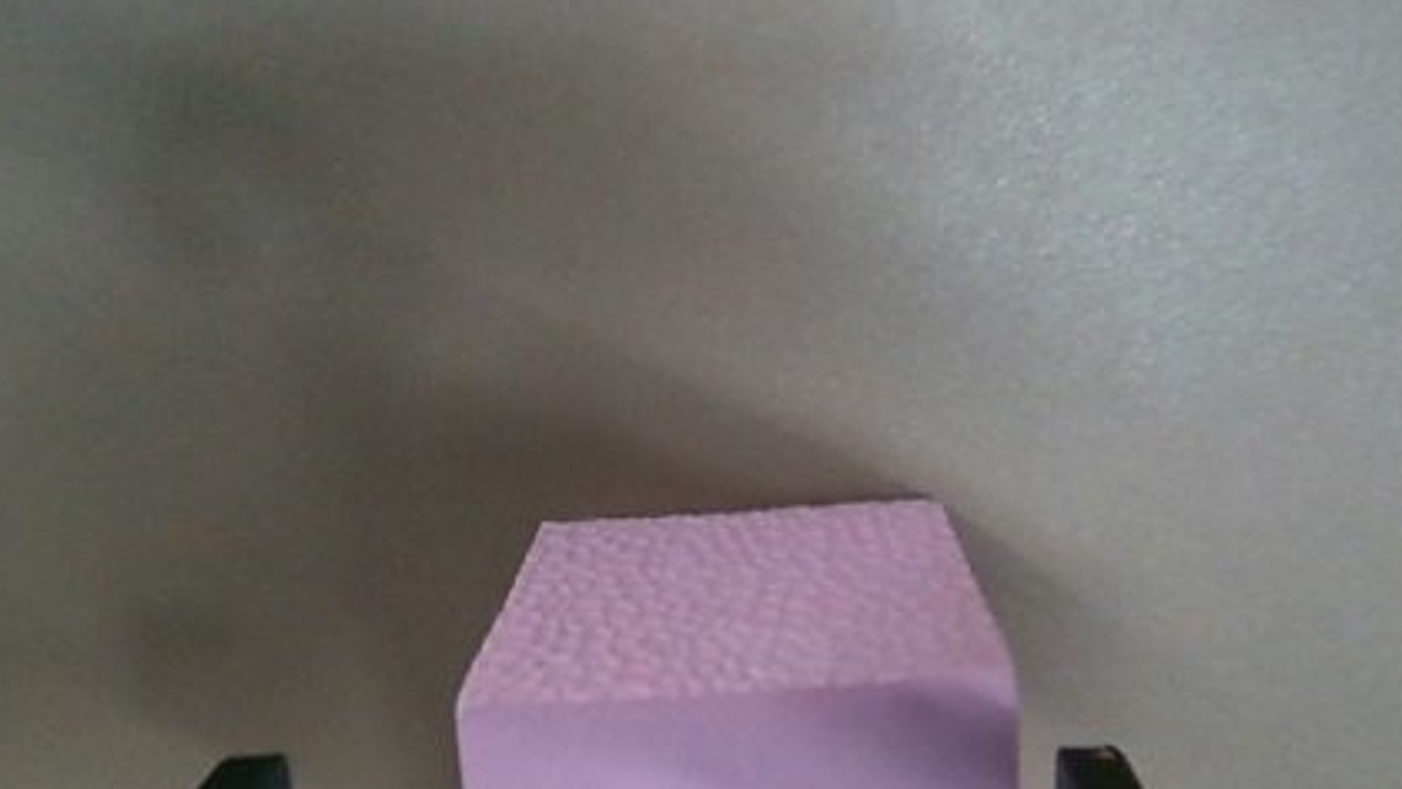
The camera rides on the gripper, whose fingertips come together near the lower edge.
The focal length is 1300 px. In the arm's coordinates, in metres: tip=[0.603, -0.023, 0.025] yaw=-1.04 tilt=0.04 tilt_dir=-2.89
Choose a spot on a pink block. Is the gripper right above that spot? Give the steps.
Pink block: pixel (737, 723)
Where the gripper would land: (679, 767)
Offset right in the image: about 0.008 m
Offset up in the image: about 0.021 m
Image right, in the arm's axes = (cos(yaw), sin(yaw)) = (cos(-1.04), sin(-1.04)) = (0.506, -0.862)
Image up, in the arm's axes = (-sin(yaw), cos(yaw)) = (0.862, 0.506)
Move = offset right * image right + offset up * image up = 0.008 * (0.506, -0.862) + 0.021 * (0.862, 0.506) = (0.022, 0.004) m
Target = tip + move = (0.603, -0.023) + (0.022, 0.004) = (0.625, -0.019) m
Length of the move = sqrt(0.022^2 + 0.004^2) = 0.022 m
Lined up (within 0.02 m)? 0.022 >= 0.02, so no
